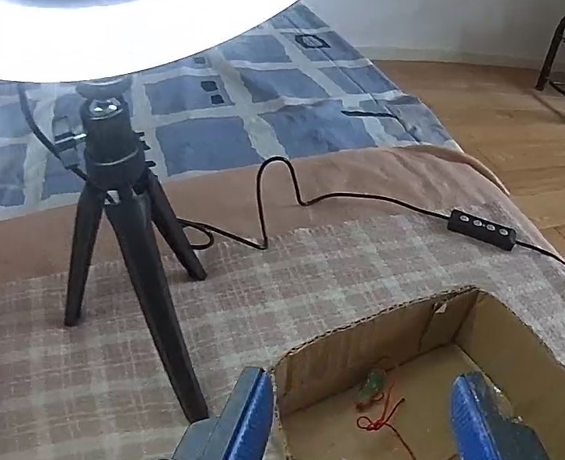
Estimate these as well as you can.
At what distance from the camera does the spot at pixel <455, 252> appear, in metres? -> 0.421 metres.
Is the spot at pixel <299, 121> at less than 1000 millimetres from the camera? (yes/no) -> Yes.
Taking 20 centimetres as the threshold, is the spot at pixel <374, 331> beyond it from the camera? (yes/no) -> Yes.
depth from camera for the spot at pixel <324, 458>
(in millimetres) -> 266 millimetres.
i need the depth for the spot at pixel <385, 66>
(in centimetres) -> 164.7 centimetres.
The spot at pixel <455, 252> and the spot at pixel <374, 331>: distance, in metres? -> 0.175 metres.
